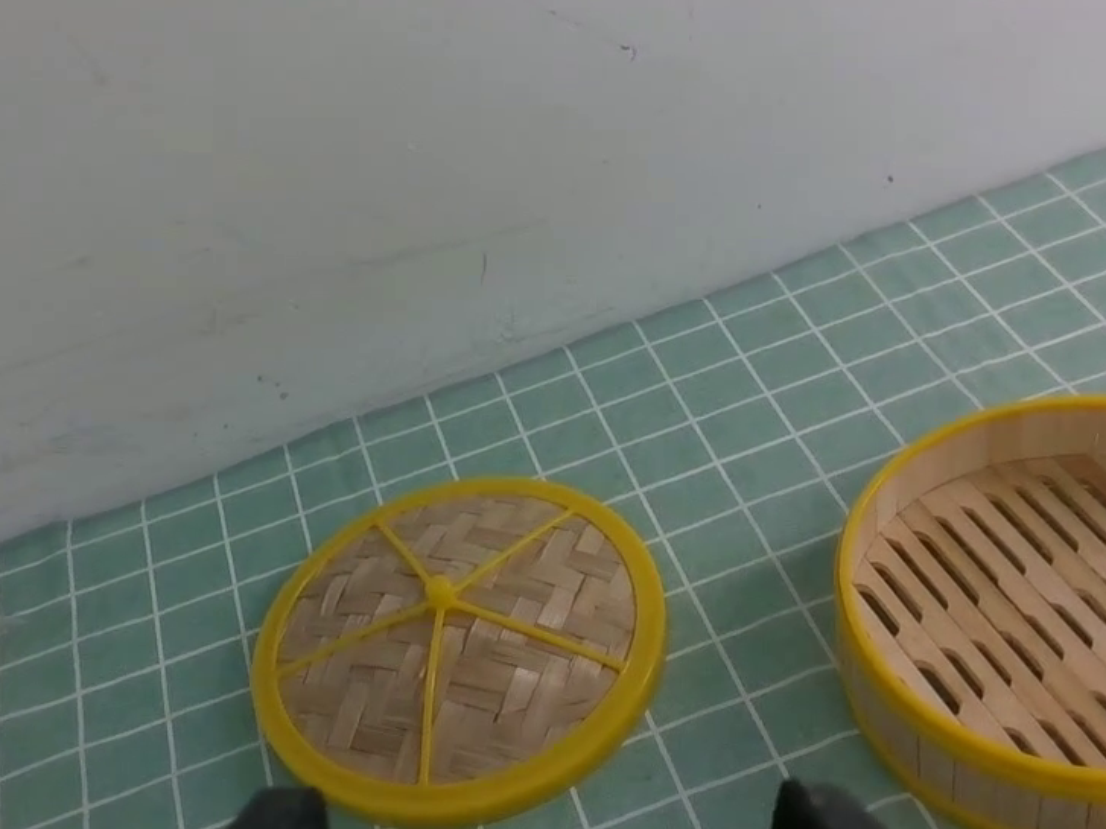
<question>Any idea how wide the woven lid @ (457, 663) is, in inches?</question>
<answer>8.9 in</answer>
